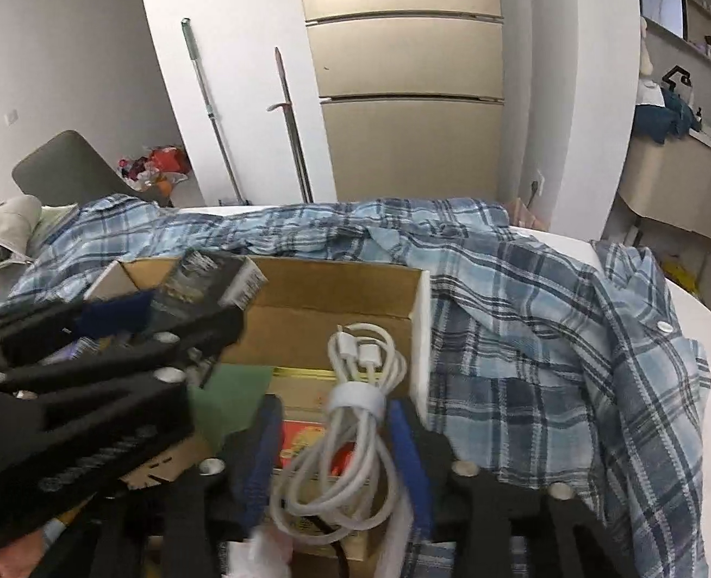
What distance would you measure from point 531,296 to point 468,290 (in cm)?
4.3

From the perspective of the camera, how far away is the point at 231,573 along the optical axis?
7.4cm

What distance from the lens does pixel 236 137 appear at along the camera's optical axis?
147.5 centimetres

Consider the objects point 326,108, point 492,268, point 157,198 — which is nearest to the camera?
point 492,268

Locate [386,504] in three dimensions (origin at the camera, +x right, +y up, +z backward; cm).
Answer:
(1.2, -7.4, -9.7)

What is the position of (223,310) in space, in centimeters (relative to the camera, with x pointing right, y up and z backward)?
(-5.5, -0.8, -13.2)

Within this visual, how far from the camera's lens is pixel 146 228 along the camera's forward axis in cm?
33.5

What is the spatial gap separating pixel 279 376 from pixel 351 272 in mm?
72

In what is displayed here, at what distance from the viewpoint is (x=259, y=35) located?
3.597 ft

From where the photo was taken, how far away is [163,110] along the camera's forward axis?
2.556m

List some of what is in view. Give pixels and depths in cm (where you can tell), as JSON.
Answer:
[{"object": "coiled white cable", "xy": [356, 423]}, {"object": "green sheet", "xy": [231, 396], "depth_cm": 15.9}, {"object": "blue plaid shirt", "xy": [541, 336], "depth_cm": 17.8}]

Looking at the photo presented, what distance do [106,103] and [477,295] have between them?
10.512ft

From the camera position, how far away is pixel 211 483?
65mm

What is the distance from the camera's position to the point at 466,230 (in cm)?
26.0

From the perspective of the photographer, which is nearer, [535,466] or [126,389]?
[126,389]

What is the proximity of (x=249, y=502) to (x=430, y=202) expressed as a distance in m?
0.301

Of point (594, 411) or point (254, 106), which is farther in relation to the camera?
point (254, 106)

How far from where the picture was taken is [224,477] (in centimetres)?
6.8
